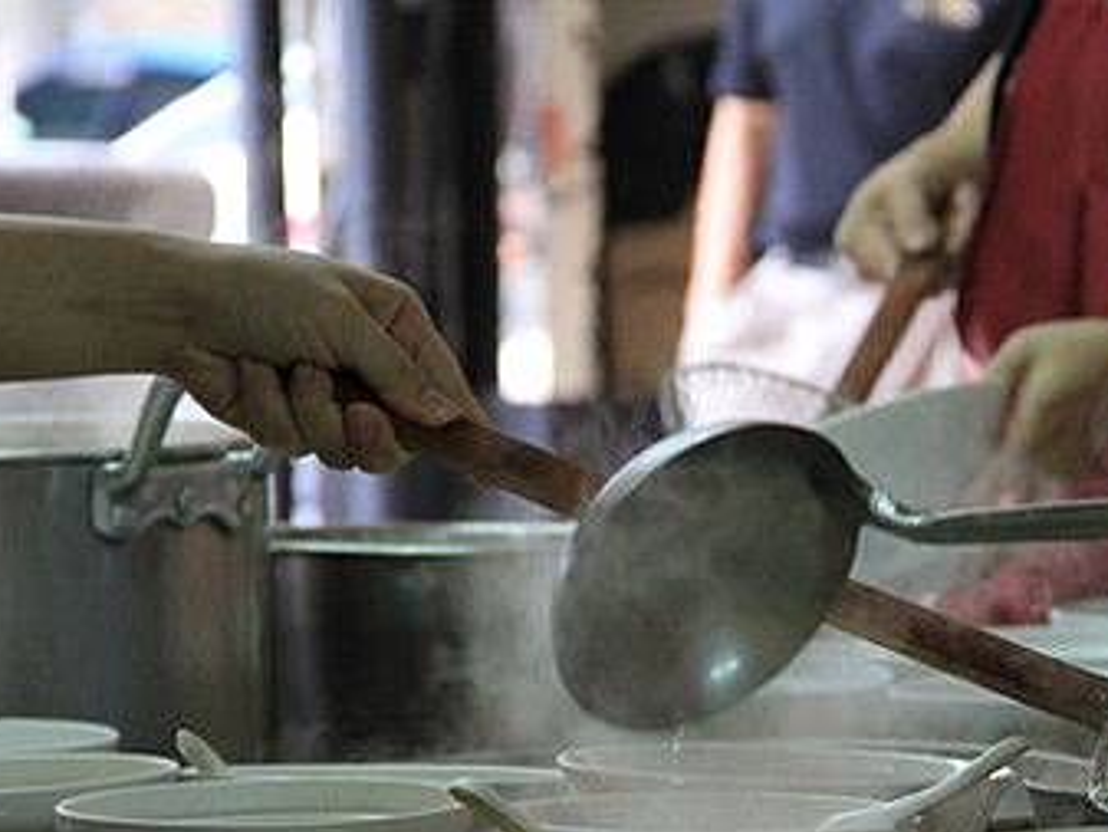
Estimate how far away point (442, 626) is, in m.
2.79
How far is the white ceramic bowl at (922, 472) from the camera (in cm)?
291.4
